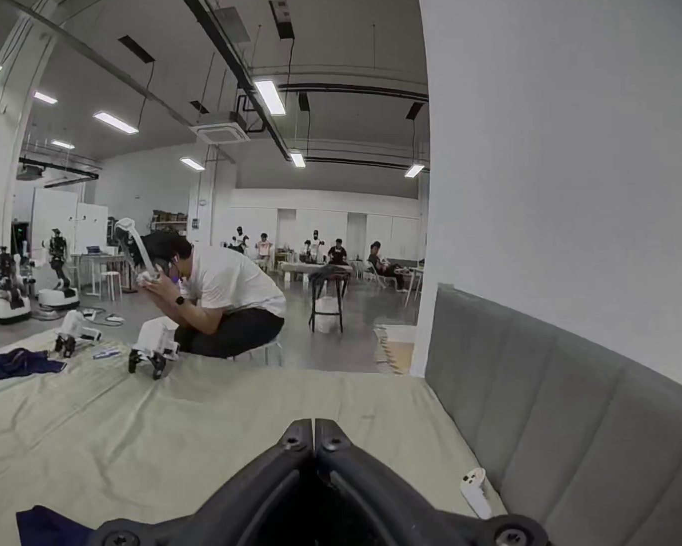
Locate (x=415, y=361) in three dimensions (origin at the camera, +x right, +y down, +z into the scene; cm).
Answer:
(41.9, 48.0, 149.1)

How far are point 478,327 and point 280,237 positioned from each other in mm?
7936

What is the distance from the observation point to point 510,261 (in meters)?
0.708

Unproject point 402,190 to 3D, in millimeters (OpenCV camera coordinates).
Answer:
(1905, -2571, 8512)

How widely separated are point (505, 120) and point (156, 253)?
1362 millimetres

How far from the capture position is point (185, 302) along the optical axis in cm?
104.3

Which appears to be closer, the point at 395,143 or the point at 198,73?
the point at 198,73

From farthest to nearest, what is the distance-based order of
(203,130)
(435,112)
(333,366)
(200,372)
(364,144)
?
(364,144)
(203,130)
(333,366)
(435,112)
(200,372)

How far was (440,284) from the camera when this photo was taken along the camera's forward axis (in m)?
1.070

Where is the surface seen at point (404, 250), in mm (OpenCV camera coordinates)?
(1876, -669, 8276)

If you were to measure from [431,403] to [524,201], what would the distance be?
0.683m

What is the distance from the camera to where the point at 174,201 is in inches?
311.23

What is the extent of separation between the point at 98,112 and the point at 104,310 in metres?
3.886

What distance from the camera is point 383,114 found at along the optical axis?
7.945 metres

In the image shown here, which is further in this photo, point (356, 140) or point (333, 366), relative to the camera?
point (356, 140)

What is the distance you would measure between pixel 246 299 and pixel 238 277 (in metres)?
0.115

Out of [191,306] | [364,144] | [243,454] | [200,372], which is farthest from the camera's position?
[364,144]

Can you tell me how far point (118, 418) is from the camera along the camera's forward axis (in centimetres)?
53.4

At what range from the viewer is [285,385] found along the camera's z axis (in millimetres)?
910

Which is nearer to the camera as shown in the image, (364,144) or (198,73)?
(198,73)

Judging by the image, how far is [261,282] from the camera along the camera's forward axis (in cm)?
134.6

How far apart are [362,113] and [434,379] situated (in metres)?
8.782

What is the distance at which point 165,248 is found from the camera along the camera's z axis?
1.046 metres
